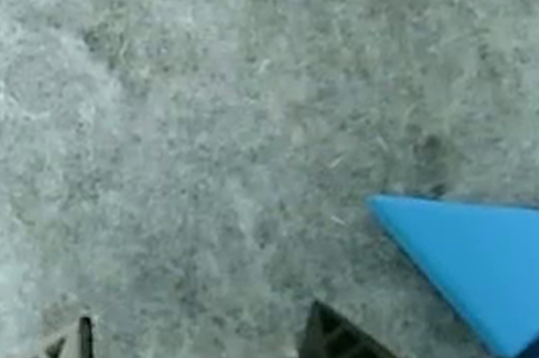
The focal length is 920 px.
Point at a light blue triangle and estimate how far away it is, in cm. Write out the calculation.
Pixel: (511, 265)
Edge pixels: (501, 354), (515, 208)
Span in the image = √((515 − 501)² + (354 − 208)²) = 147 px
Actual span ≈ 2.4 cm
Distance = focal length × actual span / span in the image = 920 × 2.4 / 147 = 15.0 cm
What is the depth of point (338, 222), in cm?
15.9
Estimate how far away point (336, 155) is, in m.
0.161
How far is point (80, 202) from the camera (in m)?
0.158
